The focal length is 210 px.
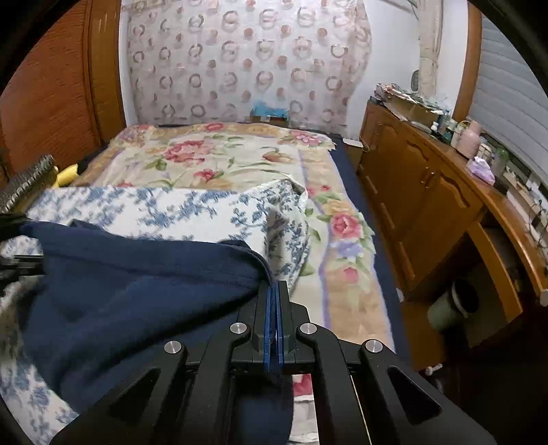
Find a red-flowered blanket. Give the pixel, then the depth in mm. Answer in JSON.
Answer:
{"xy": [223, 161], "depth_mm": 884}

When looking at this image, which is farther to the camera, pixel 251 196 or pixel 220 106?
pixel 220 106

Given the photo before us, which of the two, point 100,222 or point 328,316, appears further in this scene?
point 328,316

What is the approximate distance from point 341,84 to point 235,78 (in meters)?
0.934

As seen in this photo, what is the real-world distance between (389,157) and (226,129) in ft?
3.691

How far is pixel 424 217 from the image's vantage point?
90.7 cm

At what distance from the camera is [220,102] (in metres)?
1.650

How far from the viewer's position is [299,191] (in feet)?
2.357

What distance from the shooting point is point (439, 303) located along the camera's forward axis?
2.829ft

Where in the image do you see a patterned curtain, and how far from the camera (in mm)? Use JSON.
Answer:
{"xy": [247, 58], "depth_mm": 1356}

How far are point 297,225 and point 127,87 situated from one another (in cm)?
233.1

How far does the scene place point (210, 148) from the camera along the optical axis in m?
0.982

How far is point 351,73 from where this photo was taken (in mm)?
1360

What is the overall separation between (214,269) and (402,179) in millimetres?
1357

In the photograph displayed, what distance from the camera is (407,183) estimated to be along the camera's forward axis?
1074mm

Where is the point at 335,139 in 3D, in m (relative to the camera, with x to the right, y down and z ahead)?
(0.409, -0.604, 1.230)

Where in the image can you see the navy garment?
(130, 294)

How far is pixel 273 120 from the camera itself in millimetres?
1566

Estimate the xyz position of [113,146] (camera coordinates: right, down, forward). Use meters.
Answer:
(-0.987, -0.539, 0.958)
